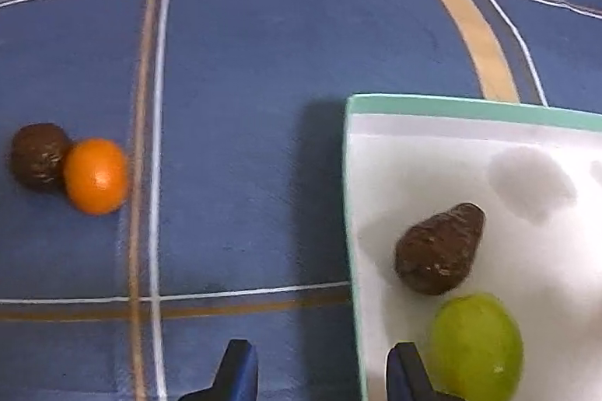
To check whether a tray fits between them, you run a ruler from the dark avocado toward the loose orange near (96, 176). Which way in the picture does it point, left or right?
left
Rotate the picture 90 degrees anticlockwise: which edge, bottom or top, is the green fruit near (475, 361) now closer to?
top
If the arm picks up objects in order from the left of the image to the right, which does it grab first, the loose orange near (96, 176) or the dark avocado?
the loose orange
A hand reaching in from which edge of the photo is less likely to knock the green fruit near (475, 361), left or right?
left
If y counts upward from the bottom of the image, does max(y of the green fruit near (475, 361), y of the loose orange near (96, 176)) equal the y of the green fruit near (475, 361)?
no
